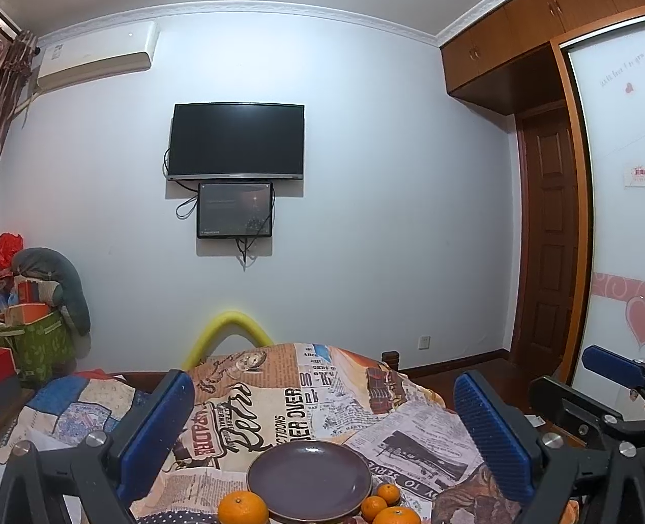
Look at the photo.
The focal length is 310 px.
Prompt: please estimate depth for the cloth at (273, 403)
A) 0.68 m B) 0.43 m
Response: A

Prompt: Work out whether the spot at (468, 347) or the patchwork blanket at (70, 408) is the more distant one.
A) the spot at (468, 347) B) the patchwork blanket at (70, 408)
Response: A

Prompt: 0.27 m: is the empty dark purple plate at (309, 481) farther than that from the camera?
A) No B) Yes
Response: B

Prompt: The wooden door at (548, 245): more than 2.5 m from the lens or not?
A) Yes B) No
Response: B

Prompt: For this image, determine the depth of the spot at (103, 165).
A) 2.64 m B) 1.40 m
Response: B

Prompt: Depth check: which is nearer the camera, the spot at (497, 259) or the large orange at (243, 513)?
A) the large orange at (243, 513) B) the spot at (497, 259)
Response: A

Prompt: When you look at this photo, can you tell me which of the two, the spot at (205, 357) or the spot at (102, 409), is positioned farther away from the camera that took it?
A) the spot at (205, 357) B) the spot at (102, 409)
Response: A

